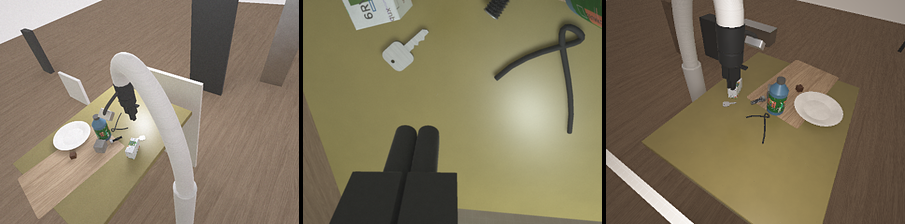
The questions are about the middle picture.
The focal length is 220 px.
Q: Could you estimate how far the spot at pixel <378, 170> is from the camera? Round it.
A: 34 cm
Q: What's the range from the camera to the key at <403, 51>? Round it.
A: 22 cm
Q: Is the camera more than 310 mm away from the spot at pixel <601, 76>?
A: no
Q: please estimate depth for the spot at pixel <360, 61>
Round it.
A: 24 cm
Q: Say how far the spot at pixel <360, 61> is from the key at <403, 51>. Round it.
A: 5 cm
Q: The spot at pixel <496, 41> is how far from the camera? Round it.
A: 22 cm
